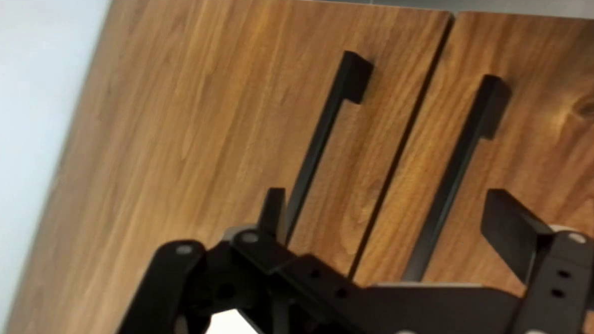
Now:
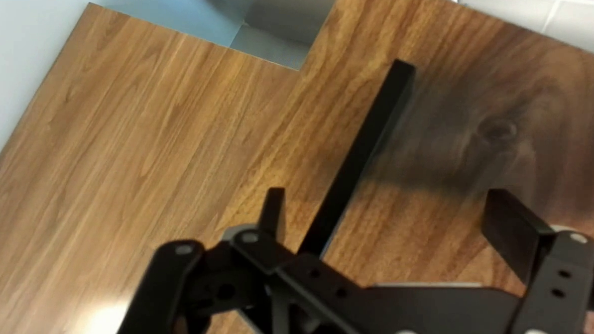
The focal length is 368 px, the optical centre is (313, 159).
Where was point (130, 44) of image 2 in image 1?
[157, 20]
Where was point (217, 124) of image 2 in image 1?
[251, 88]
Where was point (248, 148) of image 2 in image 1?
[287, 109]
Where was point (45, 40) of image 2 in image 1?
[82, 34]
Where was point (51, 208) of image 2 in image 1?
[108, 203]
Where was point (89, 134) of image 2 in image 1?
[131, 122]
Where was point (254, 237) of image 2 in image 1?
on the gripper
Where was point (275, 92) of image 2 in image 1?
[311, 35]
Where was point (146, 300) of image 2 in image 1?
on the gripper
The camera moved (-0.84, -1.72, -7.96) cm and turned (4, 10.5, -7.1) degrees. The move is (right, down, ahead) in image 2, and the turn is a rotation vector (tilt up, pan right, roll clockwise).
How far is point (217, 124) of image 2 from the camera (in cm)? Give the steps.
Same point in image 1: (251, 88)
Lens distortion: small
Corrected for the turn = (251, 88) rotated by (-4, -10.5, 7.1) degrees = (188, 100)
Shift in x = 188 − 217 = -29 px
Pixels from centre = 188 − 313 = -125 px
Depth = (focal length × move right − pixels from centre × move ahead) ÷ shift = (368 × (-0.84) − (-125) × (-7.96)) ÷ (-29) = (-309.12 − 995) ÷ (-29) = -1304.12 ÷ (-29) = 45.0 cm
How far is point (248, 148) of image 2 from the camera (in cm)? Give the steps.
Same point in image 1: (287, 109)
Lens distortion: small
Corrected for the turn = (287, 109) rotated by (-4, -10.5, 7.1) degrees = (223, 127)
Shift in x = 223 − 248 = -25 px
Pixels from centre = 223 − 313 = -90 px
Depth = (focal length × move right − pixels from centre × move ahead) ÷ shift = (368 × (-0.84) − (-90) × (-7.96)) ÷ (-25) = (-309.12 − 716.4) ÷ (-25) = -1025.52 ÷ (-25) = 41.0 cm
